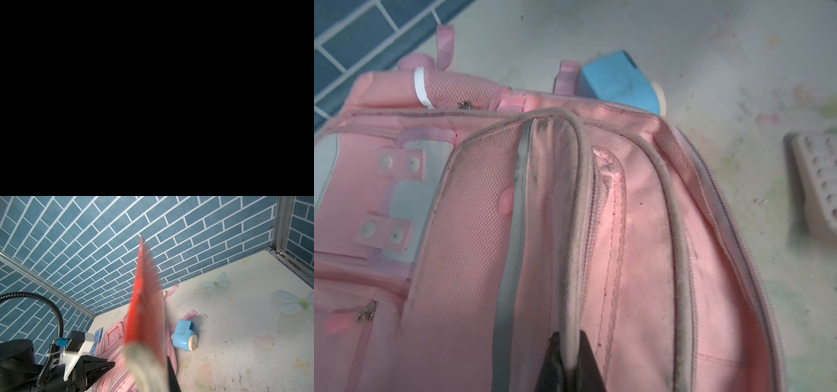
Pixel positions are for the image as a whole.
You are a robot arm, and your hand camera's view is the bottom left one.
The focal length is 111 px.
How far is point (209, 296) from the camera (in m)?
0.458
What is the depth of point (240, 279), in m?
0.429
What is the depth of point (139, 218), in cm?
43.9
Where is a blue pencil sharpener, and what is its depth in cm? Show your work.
Pixel: (184, 338)
Endpoints: (174, 332), (197, 338)
Apparent size = sqrt((197 - 174)^2 + (338 - 332)^2) = 24 px
Physical size ≈ 7.1 cm
Depth = focal length * physical size / apparent size = 111 * 7.1 / 24 = 32.8 cm
